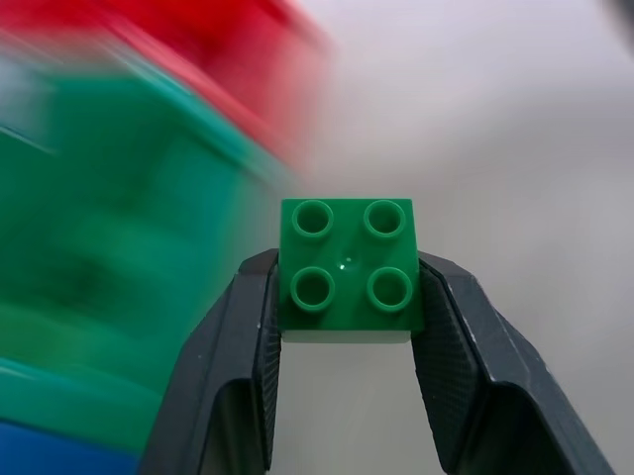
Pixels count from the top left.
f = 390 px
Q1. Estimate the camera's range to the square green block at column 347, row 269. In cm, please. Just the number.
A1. 8.4

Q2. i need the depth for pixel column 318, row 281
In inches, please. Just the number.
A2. 3.3

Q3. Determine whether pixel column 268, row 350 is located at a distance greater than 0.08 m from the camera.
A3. no

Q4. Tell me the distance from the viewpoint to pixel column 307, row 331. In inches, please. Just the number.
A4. 3.2

